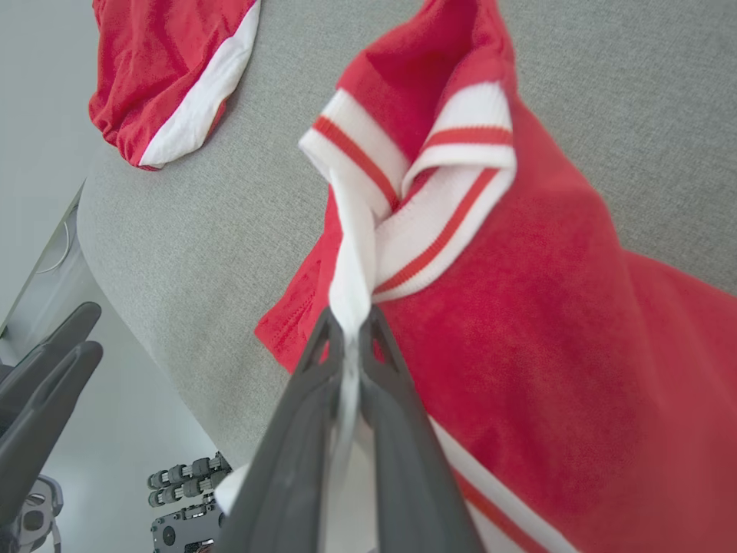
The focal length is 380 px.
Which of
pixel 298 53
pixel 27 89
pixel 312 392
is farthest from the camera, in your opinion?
pixel 27 89

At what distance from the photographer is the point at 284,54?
0.903 ft

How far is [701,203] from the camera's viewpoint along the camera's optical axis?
5.78 inches

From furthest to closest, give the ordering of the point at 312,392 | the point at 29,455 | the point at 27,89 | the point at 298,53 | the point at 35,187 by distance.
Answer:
1. the point at 35,187
2. the point at 27,89
3. the point at 298,53
4. the point at 29,455
5. the point at 312,392

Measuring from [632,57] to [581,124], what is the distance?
4.0 centimetres

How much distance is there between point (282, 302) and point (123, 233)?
21.6 centimetres

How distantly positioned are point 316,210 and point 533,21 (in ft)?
0.512

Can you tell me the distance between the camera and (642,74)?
0.551 feet

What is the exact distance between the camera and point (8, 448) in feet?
0.435

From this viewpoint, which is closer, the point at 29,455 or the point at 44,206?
the point at 29,455

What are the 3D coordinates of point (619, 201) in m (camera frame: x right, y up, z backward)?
(0.107, 0.032, -0.159)

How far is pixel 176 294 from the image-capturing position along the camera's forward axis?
0.284 m

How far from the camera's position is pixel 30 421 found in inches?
5.36

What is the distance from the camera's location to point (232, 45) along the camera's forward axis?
285 mm

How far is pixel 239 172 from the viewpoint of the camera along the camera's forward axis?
0.267 m

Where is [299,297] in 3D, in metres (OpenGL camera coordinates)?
(-0.040, -0.012, -0.214)

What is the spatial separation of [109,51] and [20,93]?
68.5cm

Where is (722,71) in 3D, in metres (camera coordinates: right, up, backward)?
(0.153, 0.089, -0.156)

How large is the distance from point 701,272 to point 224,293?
25.4 centimetres

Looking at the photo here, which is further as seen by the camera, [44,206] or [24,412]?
[44,206]

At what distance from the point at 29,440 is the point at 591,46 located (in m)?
0.300

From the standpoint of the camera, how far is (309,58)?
0.859 feet
